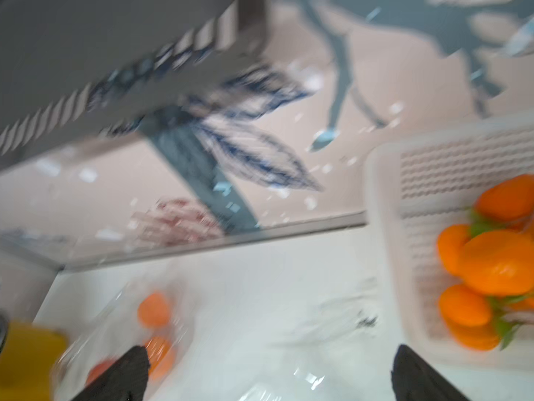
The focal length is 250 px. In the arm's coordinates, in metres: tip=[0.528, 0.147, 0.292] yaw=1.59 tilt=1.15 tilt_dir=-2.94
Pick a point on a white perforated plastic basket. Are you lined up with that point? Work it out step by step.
White perforated plastic basket: at (429, 175)
Going straight down, the gripper lands at: (356, 400)
Gap right in the picture: about 0.154 m
Gap up in the picture: about 0.240 m
Picture right, in the arm's axes = (cos(yaw), sin(yaw)) = (cos(1.59), sin(1.59)) = (-0.019, 1.000)
Picture up, in the arm's axes = (-sin(yaw), cos(yaw)) = (-1.000, -0.019)
Move = gap right * picture right + gap up * picture up = 0.154 * (-0.019, 1.000) + 0.240 * (-1.000, -0.019) = (-0.243, 0.149) m
Goal = tip + move = (0.528, 0.147) + (-0.243, 0.149) = (0.285, 0.296) m
Distance to move = sqrt((-0.243)^2 + 0.149^2) = 0.285 m
Lined up (within 0.02 m)? 0.285 >= 0.02, so no
